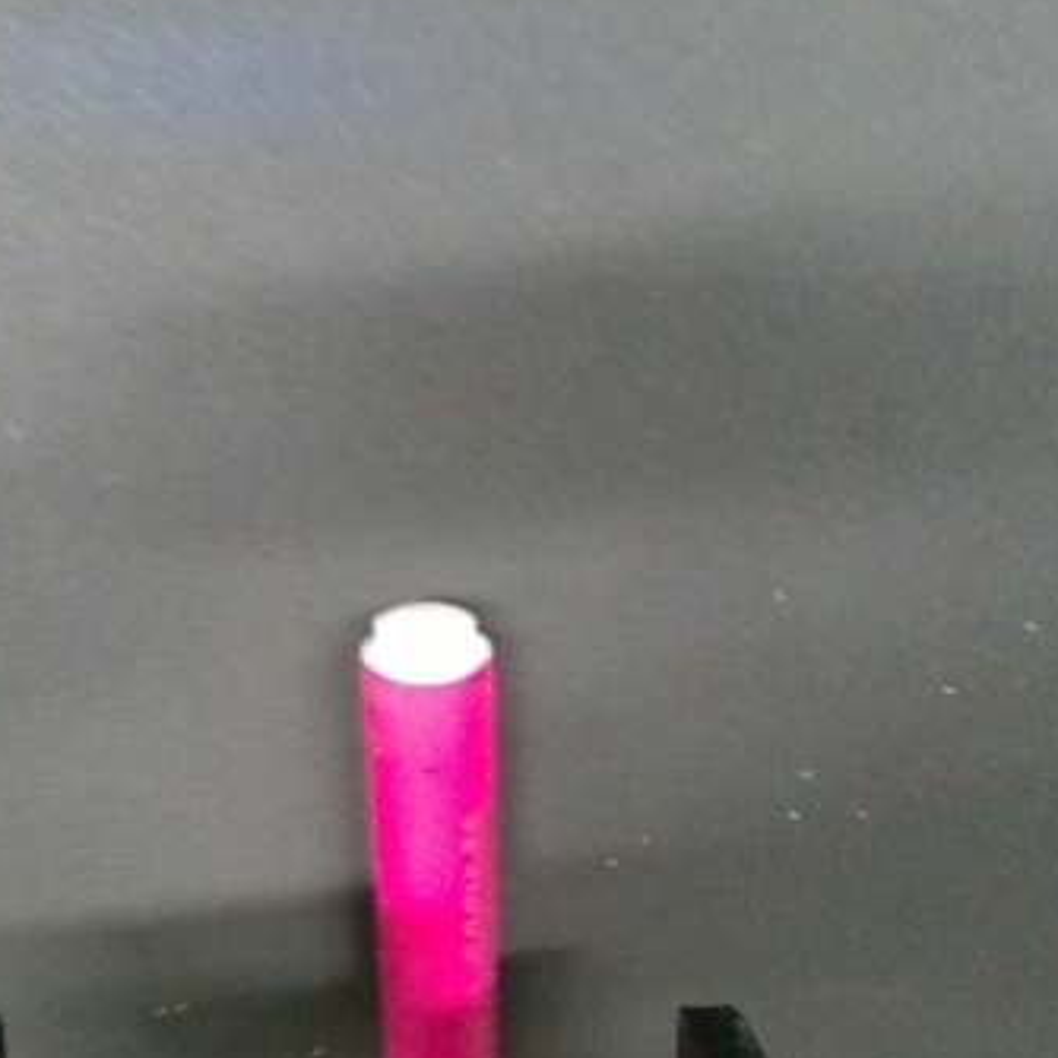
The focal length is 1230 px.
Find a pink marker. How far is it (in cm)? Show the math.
Location: (426, 660)
Edge pixels: (382, 992), (496, 990)
Size in pixels = √((496 − 382)² + (992 − 990)²) = 114 px
Real size ≈ 1.5 cm
Depth = focal length × real size / size in pixels = 1230 × 1.5 / 114 = 16.2 cm
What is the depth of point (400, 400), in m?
0.15
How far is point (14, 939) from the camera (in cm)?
17.0
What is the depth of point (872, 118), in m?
0.14
